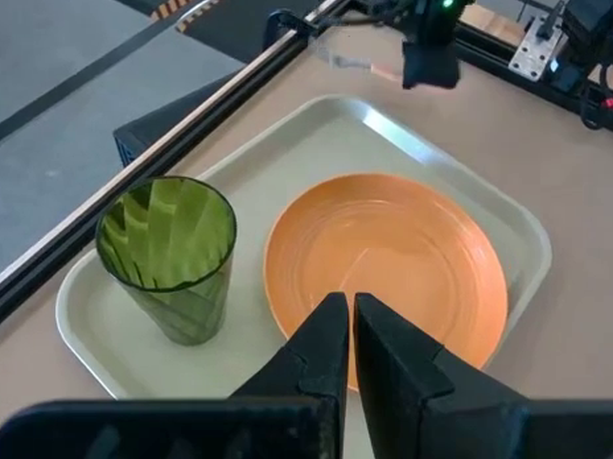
Less than 420 cm between the lens and pixel column 93, row 57? True or false?
true
Depth estimate for pixel column 112, row 210, please.
Maybe 29.7 cm.
Figure out whether pixel column 448, row 288 or pixel column 171, row 205 is nearer the camera.
The nearer one is pixel column 171, row 205.
